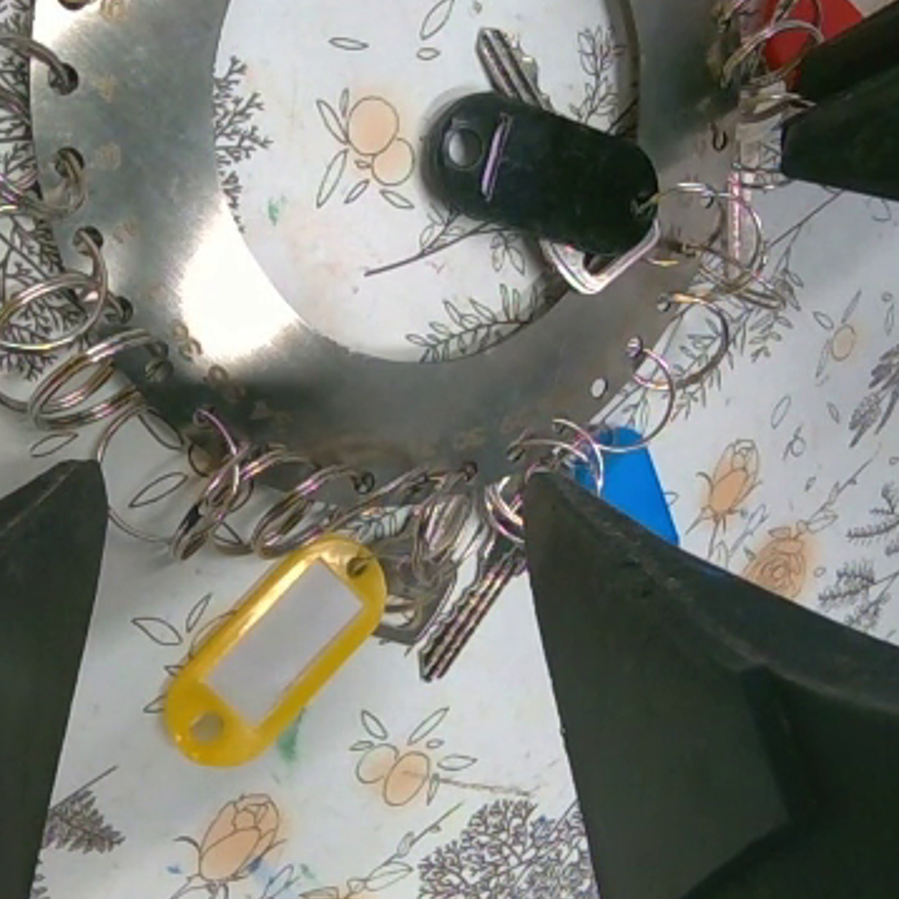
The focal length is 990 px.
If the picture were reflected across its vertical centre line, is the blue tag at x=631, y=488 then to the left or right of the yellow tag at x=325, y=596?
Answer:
Left
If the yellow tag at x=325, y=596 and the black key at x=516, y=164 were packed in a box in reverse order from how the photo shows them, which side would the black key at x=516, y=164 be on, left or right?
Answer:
Left
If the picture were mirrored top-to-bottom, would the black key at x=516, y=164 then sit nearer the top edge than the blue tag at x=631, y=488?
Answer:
No
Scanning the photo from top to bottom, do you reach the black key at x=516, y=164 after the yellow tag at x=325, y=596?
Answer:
No
